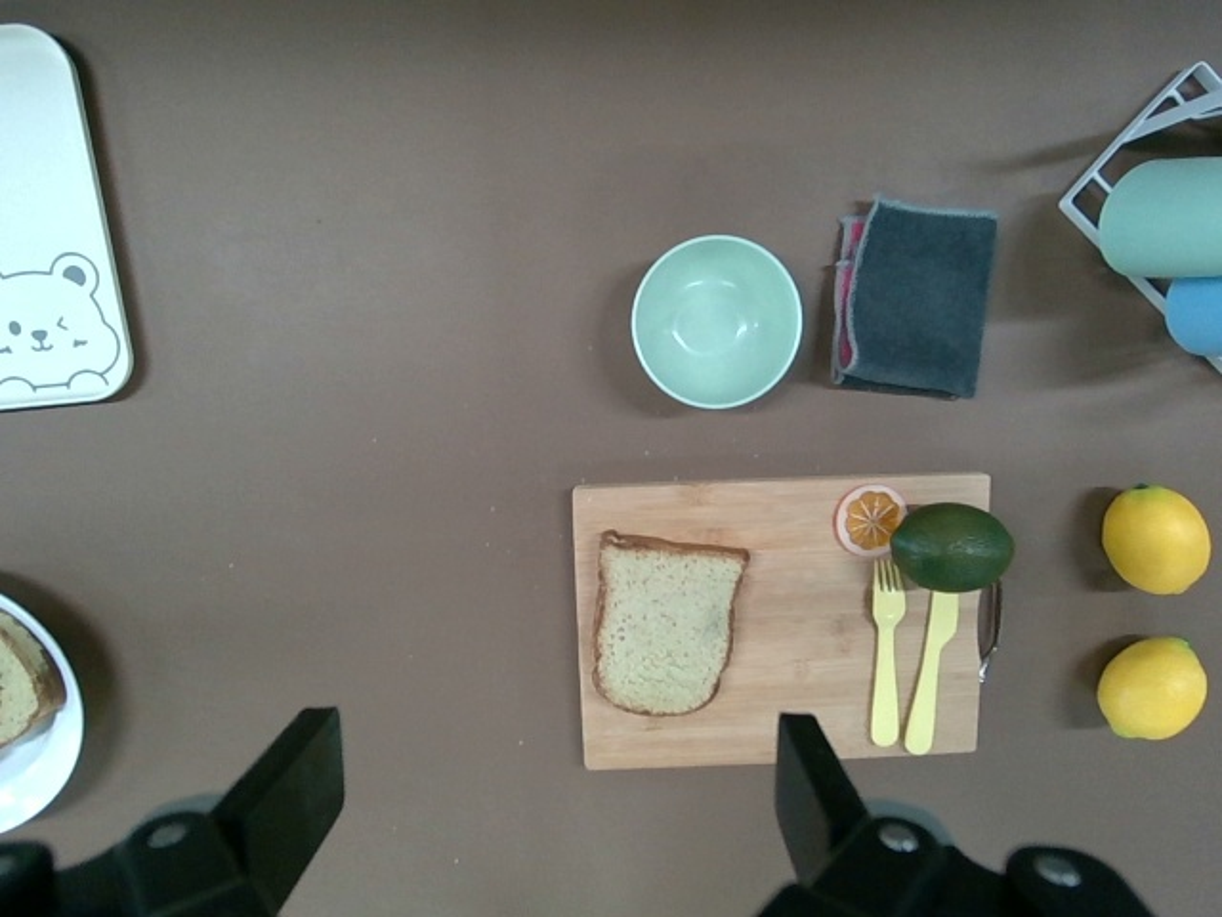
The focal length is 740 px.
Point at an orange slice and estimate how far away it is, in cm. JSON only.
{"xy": [871, 511], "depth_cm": 57.7}
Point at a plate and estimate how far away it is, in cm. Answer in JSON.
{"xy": [35, 765], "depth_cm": 58.8}
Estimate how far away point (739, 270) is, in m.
0.53
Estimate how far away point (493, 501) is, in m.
0.59
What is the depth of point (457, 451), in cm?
58.3
